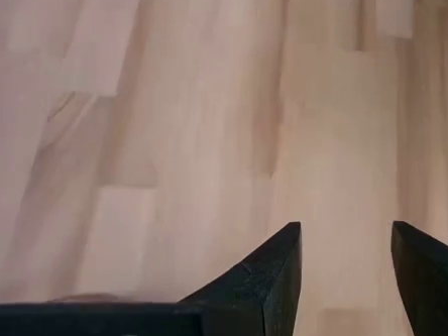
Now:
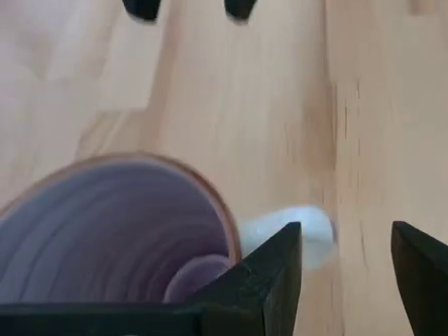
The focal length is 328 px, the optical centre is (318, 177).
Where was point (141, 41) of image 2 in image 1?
[110, 26]
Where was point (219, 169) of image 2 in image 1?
[178, 163]
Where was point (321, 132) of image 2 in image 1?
[266, 144]
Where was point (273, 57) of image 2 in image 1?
[234, 68]
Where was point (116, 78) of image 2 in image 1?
[84, 60]
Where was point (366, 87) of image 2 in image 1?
[308, 110]
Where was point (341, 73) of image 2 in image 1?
[290, 94]
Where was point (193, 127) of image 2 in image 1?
[157, 122]
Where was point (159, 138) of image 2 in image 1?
[126, 128]
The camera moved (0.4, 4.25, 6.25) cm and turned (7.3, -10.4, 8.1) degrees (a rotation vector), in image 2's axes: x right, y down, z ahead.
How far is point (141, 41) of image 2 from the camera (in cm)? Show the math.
Same point in image 1: (110, 26)
Lens distortion: small
Corrected for the turn = (110, 26) rotated by (-7.3, 10.4, -8.1) degrees = (178, 108)
Parallax in y = 108 - 41 = 67 px
Pixels from centre = 108 - 177 = -69 px
Depth = (focal length * move down - pixels from centre * move ahead) / parallax = (328 * 4.25 - (-69) * 6.25) / 67 = (1394 - (-431.25)) / 67 = 1825.25 / 67 = 27.2 cm
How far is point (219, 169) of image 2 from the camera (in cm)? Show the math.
Same point in image 1: (178, 163)
Lens distortion: small
Corrected for the turn = (178, 163) rotated by (-7.3, 10.4, -8.1) degrees = (246, 219)
Parallax in y = 219 - 169 = 50 px
Pixels from centre = 219 - 177 = 42 px
Depth = (focal length * move down - pixels from centre * move ahead) / parallax = (328 * 4.25 - 42 * 6.25) / 50 = (1394 - 262.5) / 50 = 1131.5 / 50 = 22.6 cm
